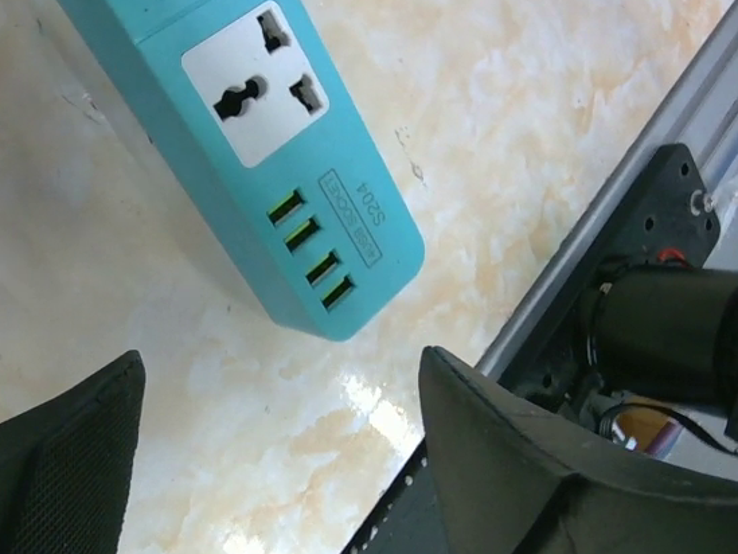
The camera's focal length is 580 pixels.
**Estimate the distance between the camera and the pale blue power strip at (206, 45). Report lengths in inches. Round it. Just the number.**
6

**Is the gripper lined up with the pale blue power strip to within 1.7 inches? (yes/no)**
No.

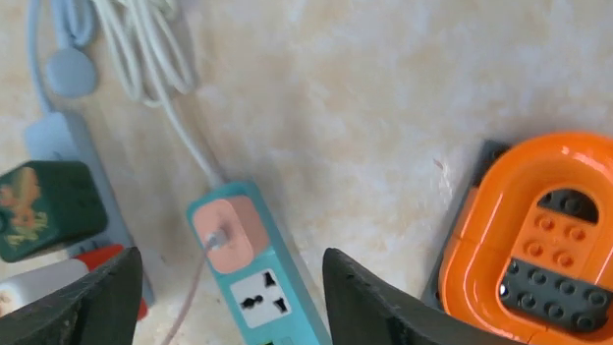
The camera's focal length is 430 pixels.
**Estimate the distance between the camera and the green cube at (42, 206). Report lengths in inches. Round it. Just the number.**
11

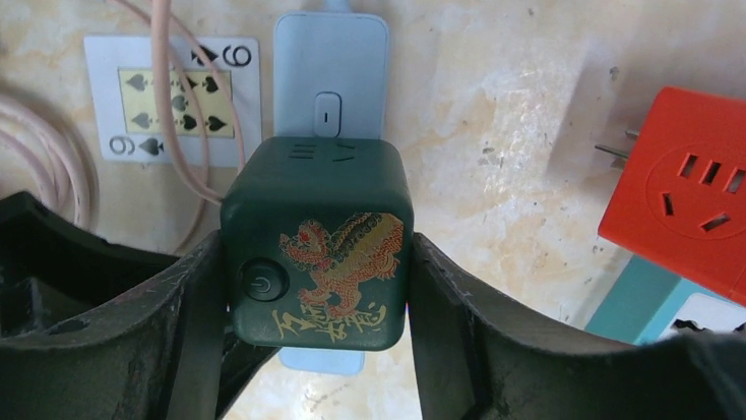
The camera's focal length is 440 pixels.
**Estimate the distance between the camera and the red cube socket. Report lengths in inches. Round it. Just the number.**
6

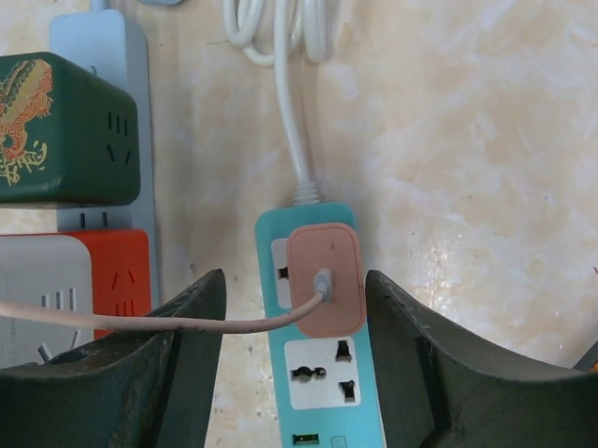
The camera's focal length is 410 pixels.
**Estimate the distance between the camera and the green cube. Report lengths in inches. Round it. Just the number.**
6

